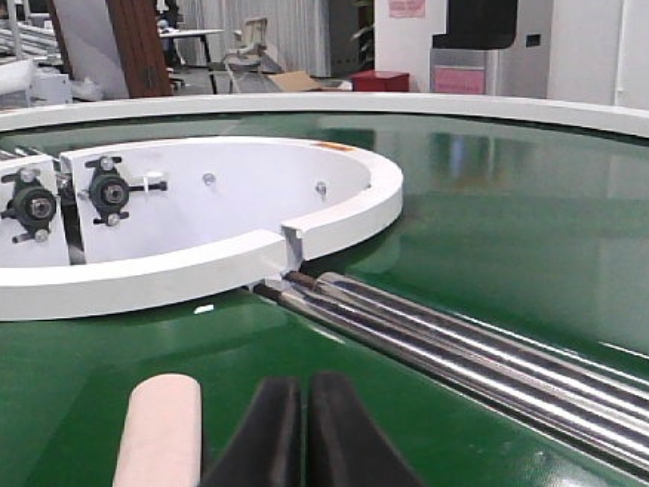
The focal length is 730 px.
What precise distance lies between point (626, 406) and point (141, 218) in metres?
0.84

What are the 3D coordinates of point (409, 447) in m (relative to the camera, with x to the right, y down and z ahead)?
(0.050, 0.120, 0.430)

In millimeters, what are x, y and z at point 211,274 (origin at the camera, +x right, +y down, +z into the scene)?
(-99, 27, 634)

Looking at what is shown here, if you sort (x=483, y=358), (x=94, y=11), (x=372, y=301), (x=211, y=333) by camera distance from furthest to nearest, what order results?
(x=94, y=11) → (x=372, y=301) → (x=211, y=333) → (x=483, y=358)

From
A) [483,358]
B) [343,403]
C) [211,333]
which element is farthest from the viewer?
[211,333]

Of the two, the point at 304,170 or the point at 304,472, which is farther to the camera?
the point at 304,170

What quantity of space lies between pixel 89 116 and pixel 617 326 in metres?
1.32

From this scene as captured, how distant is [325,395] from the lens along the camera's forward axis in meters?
0.11

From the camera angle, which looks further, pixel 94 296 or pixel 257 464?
pixel 94 296

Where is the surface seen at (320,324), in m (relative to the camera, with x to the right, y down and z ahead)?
(-0.003, 0.067, 0.599)

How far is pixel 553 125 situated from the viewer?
1.39 meters

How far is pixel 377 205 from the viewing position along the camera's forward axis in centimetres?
77.4

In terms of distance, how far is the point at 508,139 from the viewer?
1.28 meters

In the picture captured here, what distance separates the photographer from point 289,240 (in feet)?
2.26

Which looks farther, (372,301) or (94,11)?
(94,11)

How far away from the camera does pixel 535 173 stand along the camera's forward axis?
1.05m

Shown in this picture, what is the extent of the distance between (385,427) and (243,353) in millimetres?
142

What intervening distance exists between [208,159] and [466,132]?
1.614 ft

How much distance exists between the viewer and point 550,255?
2.401ft

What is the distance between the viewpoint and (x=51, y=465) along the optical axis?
1.387 ft

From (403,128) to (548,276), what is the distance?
789mm

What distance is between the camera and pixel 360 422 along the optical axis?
9.7cm

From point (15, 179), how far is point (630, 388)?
2.753ft
